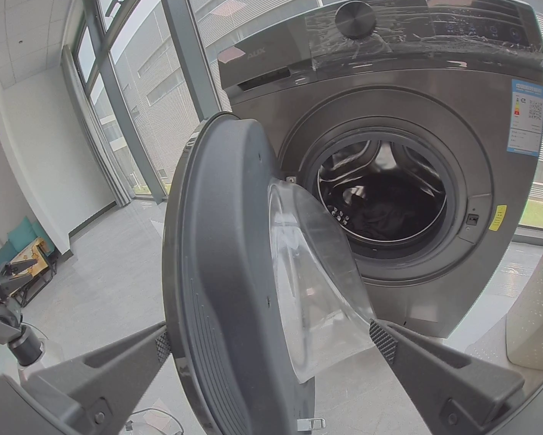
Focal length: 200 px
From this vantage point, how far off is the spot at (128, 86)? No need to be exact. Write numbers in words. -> One hundred sixty-one centimetres.
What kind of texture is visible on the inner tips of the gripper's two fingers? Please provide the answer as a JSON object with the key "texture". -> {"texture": "small raised bumps in a grid-like pattern"}
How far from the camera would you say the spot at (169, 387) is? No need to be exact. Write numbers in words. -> Fifty-four centimetres.
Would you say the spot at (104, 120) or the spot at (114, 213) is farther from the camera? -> The spot at (114, 213).
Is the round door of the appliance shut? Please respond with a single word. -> No
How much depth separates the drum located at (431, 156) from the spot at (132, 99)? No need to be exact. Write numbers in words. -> One hundred forty-three centimetres.
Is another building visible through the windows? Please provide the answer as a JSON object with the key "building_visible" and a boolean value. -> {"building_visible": true}
